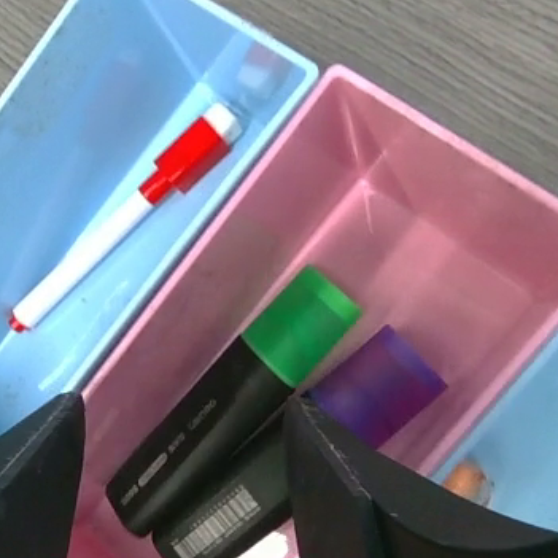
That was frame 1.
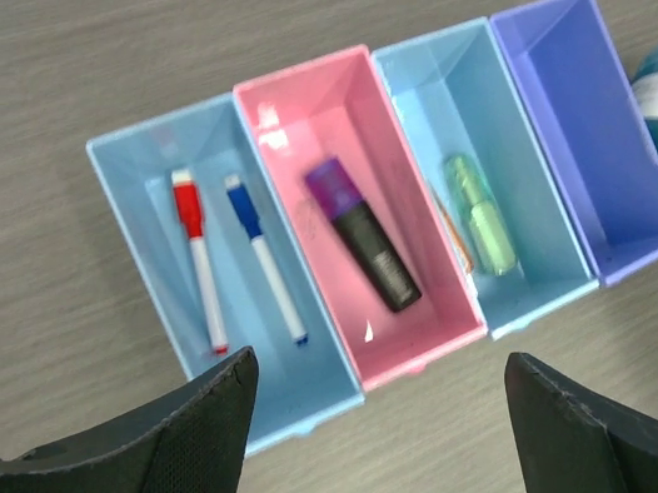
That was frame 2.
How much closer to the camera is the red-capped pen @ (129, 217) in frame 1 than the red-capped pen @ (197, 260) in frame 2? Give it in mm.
69 mm
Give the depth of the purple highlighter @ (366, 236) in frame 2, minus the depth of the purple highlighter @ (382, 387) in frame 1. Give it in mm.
121 mm
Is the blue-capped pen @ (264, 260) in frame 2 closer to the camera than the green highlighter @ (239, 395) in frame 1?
Nope
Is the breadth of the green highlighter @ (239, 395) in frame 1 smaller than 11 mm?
Nope
